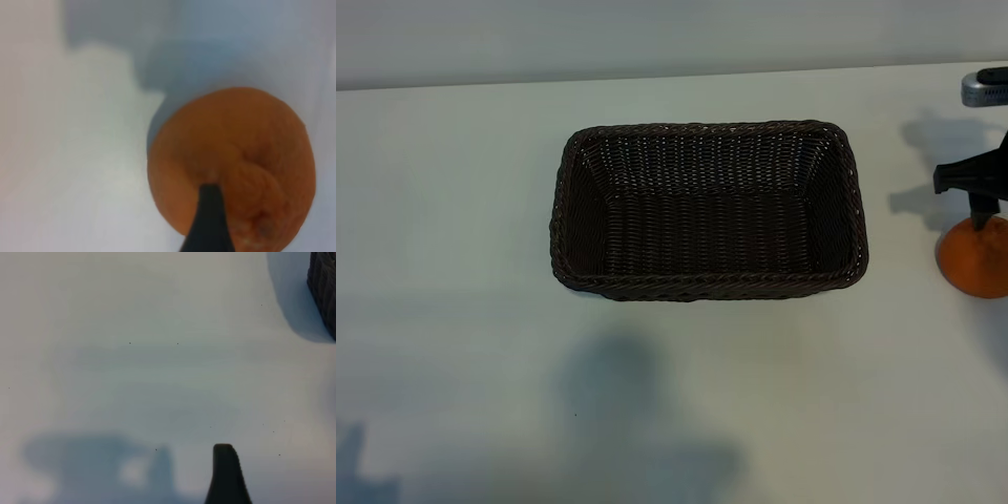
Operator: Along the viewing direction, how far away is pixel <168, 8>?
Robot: 18.1 cm.
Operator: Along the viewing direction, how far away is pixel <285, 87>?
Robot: 19.7 cm.
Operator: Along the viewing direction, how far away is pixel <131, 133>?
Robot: 19.4 cm.
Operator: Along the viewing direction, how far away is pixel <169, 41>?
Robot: 18.5 cm.
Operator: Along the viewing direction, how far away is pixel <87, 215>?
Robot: 20.6 cm.
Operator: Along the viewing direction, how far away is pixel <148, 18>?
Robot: 18.1 cm.
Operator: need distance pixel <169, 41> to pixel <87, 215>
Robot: 14.2 cm.
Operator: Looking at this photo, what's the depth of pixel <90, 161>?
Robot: 19.7 cm.
